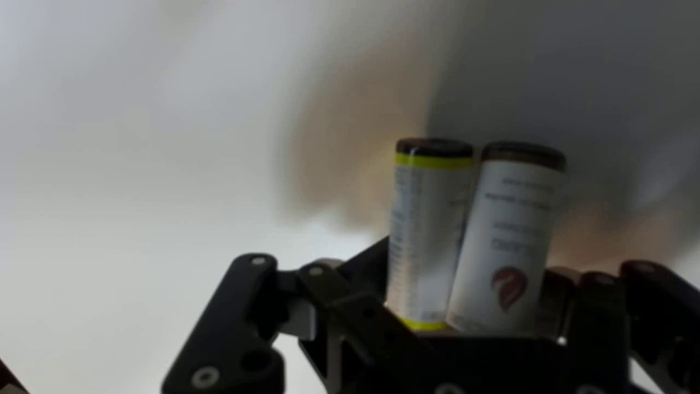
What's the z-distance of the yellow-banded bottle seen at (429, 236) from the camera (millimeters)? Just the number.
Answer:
123
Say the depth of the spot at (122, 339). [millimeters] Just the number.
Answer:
207
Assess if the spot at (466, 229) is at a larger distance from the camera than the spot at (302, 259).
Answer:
no
